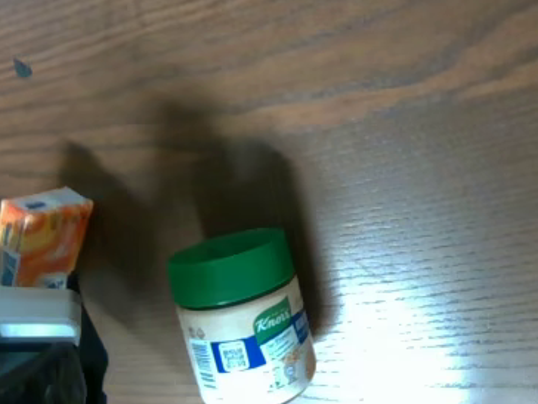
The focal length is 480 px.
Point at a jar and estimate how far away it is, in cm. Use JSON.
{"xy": [232, 275], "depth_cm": 23.1}
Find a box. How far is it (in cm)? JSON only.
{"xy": [45, 218], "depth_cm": 28.2}
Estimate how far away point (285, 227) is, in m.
0.284
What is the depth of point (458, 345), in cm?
26.9
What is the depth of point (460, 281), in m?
0.262
